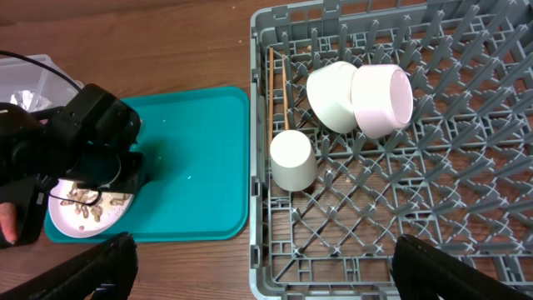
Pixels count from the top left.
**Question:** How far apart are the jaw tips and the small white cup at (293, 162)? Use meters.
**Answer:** 0.270

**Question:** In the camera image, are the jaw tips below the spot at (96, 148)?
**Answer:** yes

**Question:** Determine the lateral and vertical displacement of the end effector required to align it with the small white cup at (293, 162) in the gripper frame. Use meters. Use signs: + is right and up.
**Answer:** [0.038, -0.095]

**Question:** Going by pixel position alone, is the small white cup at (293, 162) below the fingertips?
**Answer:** no

